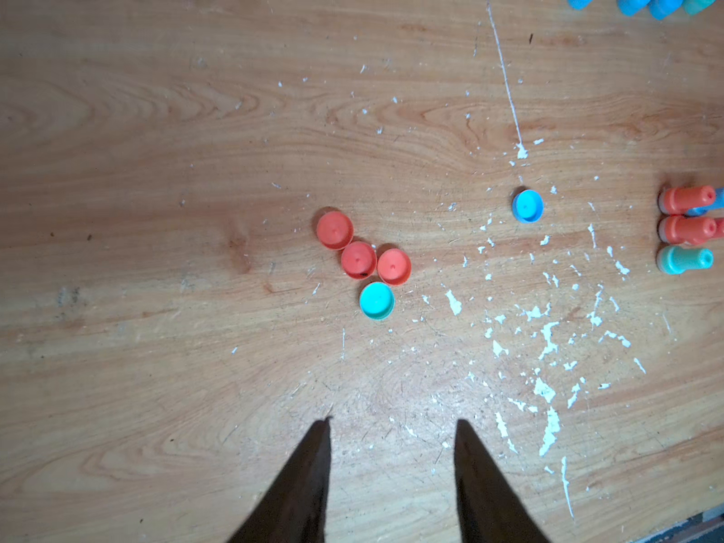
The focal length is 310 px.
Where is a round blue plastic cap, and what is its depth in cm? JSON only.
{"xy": [527, 206], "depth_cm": 26.6}
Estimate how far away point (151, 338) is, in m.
0.199
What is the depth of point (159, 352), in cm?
19.9
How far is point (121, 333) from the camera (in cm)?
19.5
